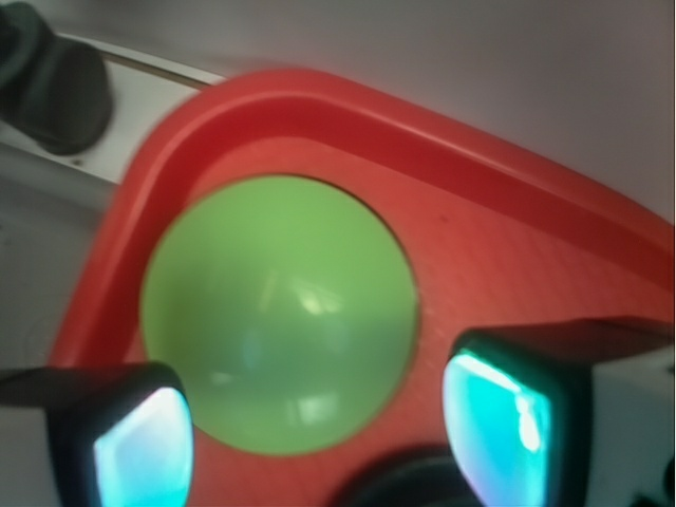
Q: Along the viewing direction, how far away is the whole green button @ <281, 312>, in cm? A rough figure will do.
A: About 8 cm from the camera.
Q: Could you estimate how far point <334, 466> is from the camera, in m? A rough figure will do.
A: Close to 0.11 m.
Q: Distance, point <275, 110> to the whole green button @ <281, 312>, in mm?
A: My estimate is 71 mm.
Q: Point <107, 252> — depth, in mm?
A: Its depth is about 102 mm.
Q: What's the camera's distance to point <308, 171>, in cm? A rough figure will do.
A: It's 13 cm away.
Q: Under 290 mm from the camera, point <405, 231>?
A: yes
